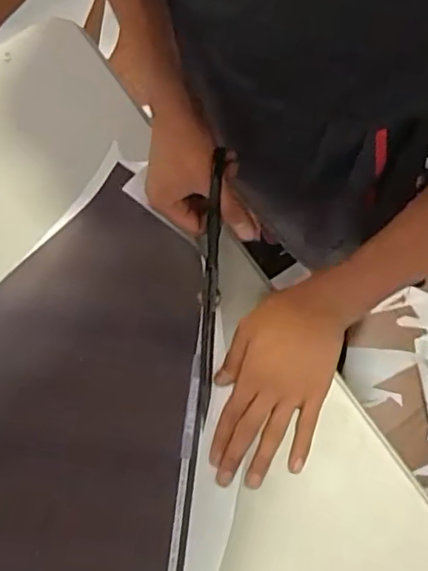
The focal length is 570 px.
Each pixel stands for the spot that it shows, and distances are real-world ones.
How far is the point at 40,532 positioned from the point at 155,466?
107 millimetres

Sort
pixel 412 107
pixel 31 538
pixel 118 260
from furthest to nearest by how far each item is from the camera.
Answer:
pixel 118 260
pixel 31 538
pixel 412 107

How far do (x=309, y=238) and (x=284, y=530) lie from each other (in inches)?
10.85

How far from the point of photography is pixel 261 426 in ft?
1.62

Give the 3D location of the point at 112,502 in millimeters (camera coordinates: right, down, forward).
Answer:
(-86, 185, 509)

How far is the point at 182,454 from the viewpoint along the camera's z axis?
0.51 meters

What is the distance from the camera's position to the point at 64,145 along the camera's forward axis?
0.61m

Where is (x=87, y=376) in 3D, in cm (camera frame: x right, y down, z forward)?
(-11.3, 8.1, 53.2)

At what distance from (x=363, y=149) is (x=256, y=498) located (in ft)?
1.00

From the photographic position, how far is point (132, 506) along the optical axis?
1.668ft

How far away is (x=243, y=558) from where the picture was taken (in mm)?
492

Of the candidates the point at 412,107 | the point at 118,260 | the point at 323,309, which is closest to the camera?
the point at 412,107

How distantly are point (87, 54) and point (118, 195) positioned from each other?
174 mm

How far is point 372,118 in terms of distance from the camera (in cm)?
38.1

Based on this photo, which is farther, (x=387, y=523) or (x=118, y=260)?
(x=118, y=260)

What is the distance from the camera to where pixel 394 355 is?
1262mm

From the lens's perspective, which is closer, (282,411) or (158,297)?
(282,411)

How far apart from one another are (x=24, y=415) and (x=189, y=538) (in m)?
0.18

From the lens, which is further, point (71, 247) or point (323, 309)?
point (71, 247)

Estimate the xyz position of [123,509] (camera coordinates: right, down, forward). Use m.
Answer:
(-0.077, 0.191, 0.508)

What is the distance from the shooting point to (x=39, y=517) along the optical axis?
0.50m

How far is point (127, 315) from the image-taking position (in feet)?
1.79

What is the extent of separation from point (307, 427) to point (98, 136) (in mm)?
368
